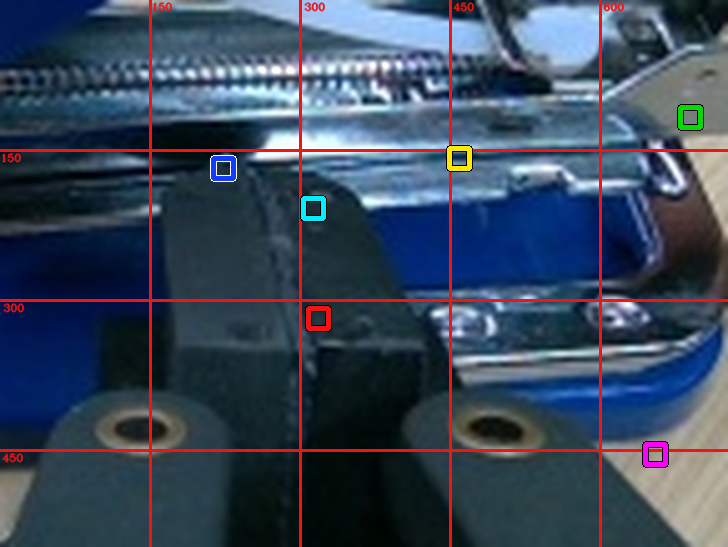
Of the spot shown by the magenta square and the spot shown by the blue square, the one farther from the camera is the spot shown by the magenta square.
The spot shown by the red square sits 7 centimetres from the camera.
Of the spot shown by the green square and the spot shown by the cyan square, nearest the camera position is the spot shown by the cyan square.
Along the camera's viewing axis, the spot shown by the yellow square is 11 centimetres out.
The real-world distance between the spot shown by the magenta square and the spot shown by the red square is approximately 8 centimetres.
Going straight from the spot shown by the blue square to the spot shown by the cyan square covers 1 centimetre.
